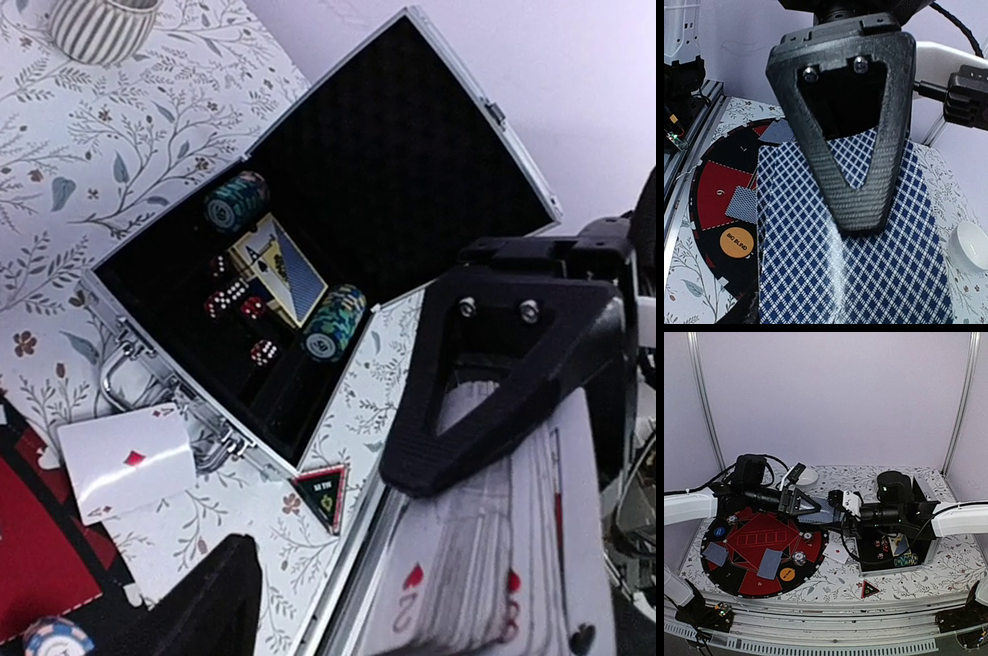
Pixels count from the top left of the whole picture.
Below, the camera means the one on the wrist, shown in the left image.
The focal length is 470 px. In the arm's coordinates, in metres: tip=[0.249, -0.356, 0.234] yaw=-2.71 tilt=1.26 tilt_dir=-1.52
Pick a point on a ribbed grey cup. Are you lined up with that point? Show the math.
Ribbed grey cup: at (104, 26)
Spot straight below the gripper: (394, 557)
Offset right in the image: about -0.175 m
Offset up in the image: about 0.351 m
Image right, in the arm's axes = (cos(yaw), sin(yaw)) = (cos(-2.71), sin(-2.71)) = (-0.908, -0.418)
Image up, in the arm's axes = (-sin(yaw), cos(yaw)) = (0.418, -0.908)
Move = offset right * image right + offset up * image up = -0.175 * (-0.908, -0.418) + 0.351 * (0.418, -0.908) = (0.306, -0.246) m
Target = tip + move = (0.249, -0.356) + (0.306, -0.246) = (0.555, -0.602) m
Distance to move = sqrt(0.306^2 + (-0.246)^2) = 0.393 m
Lined up (within 0.02 m)? 0.393 >= 0.02, so no
